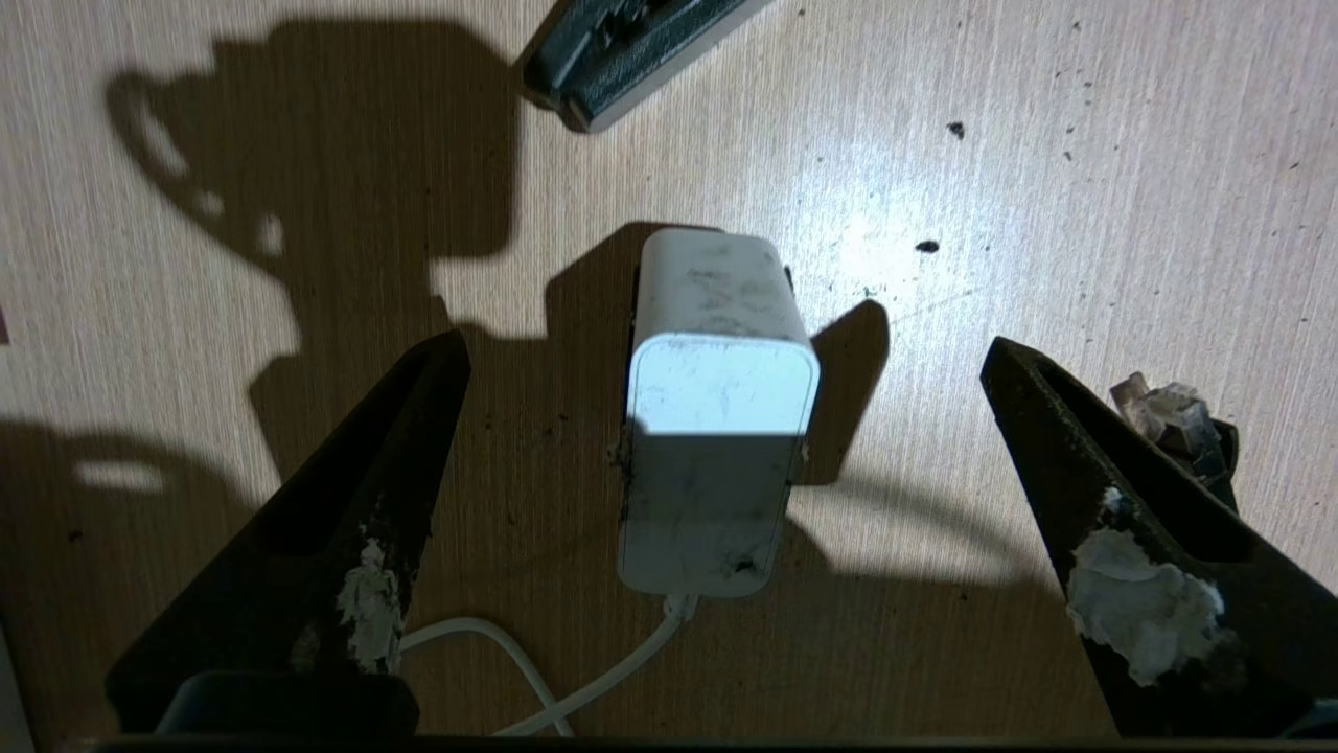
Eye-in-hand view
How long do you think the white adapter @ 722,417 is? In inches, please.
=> 2.6 in
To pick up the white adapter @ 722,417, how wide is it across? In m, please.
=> 0.028 m
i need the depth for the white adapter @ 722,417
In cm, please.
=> 10.3 cm
